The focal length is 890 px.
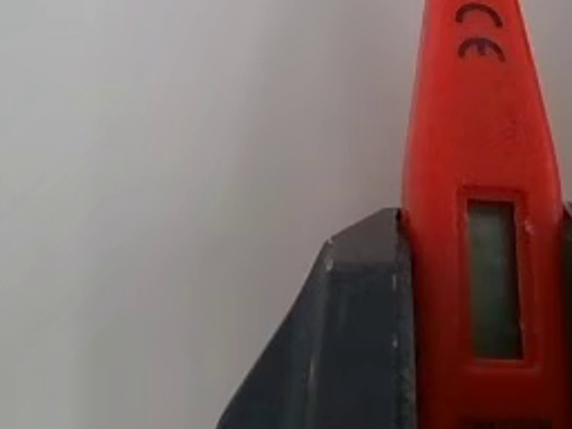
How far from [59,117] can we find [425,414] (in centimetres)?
7.2

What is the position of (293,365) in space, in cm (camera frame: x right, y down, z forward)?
(0.1, 1.2, 7.2)

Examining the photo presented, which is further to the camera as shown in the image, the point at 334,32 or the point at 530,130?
the point at 334,32

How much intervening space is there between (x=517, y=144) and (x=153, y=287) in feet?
0.162

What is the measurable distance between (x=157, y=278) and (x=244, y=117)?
0.080 feet

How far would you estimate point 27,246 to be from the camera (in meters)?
0.119

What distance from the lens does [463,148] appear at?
0.285 ft

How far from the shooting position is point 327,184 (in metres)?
0.110

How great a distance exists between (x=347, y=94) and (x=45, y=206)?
0.042 metres

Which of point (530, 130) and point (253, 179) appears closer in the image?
point (530, 130)

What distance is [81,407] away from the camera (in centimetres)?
10.8

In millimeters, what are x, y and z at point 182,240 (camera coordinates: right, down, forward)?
(-13, 3, 114)

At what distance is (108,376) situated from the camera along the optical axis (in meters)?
0.109

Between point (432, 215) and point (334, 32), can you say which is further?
point (334, 32)

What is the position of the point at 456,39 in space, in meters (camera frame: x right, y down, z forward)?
(0.018, -0.019, 0.094)

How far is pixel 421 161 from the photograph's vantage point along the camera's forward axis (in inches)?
3.47

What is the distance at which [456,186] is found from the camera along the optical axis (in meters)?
0.085

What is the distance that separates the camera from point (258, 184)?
114mm

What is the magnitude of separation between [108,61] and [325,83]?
0.105ft

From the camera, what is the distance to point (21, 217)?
0.396ft
